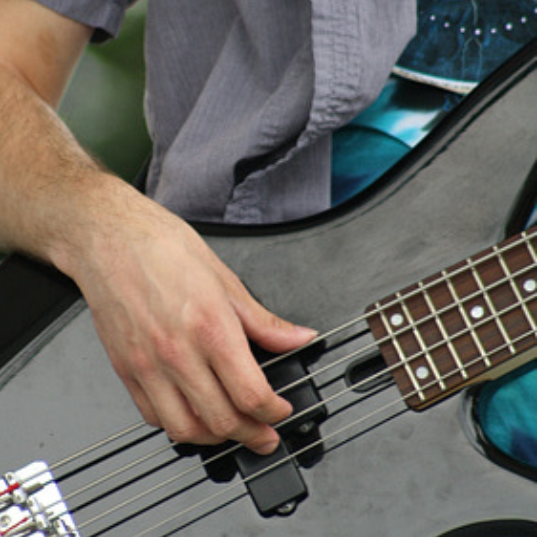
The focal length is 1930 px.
* **the guitar pickup seen at (x=293, y=444) physical width:** 4.7 centimetres
* **sensor-to-guitar pickup seen at (x=293, y=444) distance:** 111.4 centimetres
